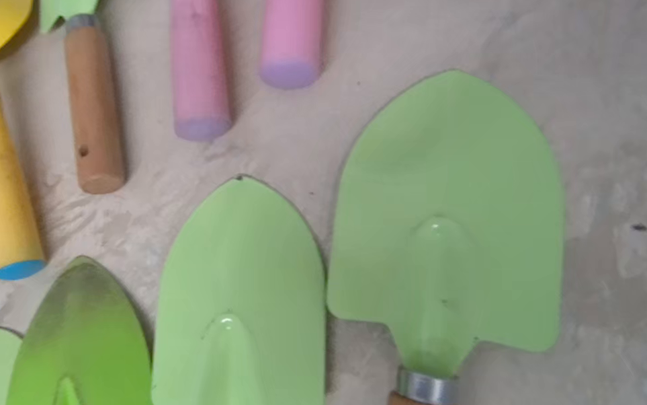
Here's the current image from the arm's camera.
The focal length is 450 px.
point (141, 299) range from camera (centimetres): 20.1
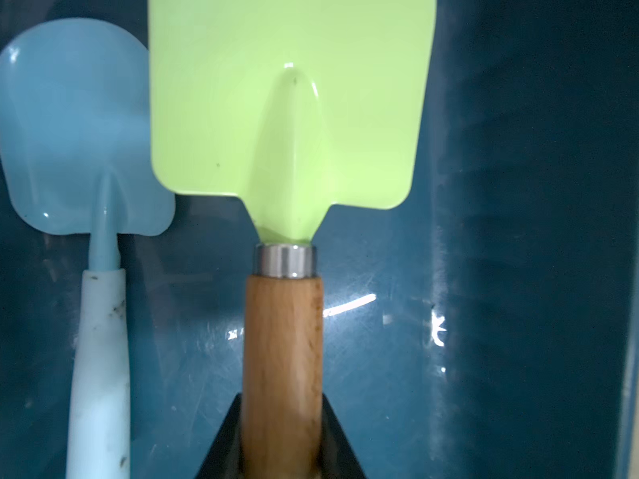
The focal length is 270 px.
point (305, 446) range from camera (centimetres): 6.7
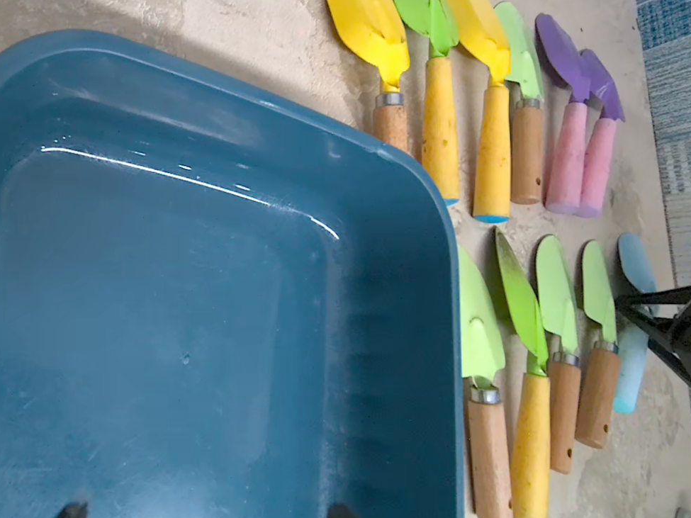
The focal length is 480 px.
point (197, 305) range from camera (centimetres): 23.5
